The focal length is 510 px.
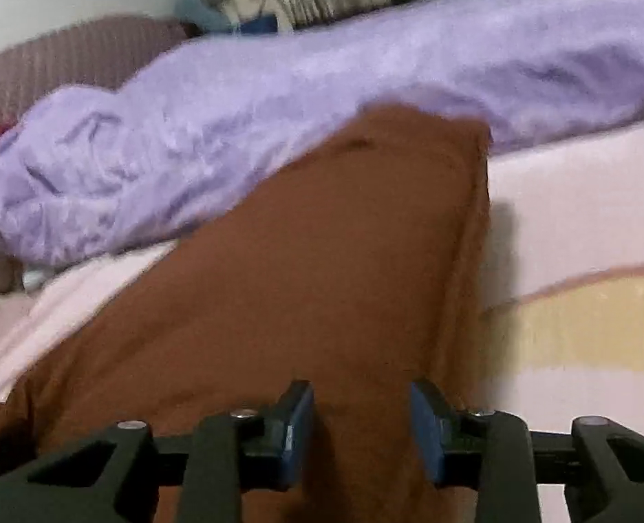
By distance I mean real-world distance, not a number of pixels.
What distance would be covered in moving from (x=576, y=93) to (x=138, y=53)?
1810 millimetres

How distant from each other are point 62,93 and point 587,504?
4.274 ft

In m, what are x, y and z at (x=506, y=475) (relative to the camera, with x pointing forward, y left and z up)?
(0.070, -0.028, -0.033)

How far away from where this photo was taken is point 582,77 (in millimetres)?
489

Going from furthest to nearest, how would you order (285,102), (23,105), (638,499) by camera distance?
(23,105)
(285,102)
(638,499)

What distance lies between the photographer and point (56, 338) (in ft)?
1.81

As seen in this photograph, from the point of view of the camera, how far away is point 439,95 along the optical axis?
56.5 centimetres

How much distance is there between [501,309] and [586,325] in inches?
2.42

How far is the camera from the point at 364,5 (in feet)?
7.36

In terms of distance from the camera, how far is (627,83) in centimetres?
45.9

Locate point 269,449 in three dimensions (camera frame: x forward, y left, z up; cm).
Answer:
(9.4, 1.0, -3.6)

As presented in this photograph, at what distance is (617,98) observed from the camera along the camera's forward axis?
1.530 feet

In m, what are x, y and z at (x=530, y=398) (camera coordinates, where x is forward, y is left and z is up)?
(0.260, -0.114, -0.075)

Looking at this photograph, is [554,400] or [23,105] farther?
[23,105]

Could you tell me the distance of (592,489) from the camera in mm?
67

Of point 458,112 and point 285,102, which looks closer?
point 458,112

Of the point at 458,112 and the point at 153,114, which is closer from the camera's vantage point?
the point at 458,112

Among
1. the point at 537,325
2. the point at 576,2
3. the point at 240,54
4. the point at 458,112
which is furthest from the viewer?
the point at 240,54

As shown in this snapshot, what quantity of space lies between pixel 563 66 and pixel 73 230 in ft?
2.39

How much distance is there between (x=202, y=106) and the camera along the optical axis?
2.965ft

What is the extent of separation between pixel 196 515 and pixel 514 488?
46mm

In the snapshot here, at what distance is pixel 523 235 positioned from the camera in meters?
0.38

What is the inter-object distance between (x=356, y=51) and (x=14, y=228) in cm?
66.7
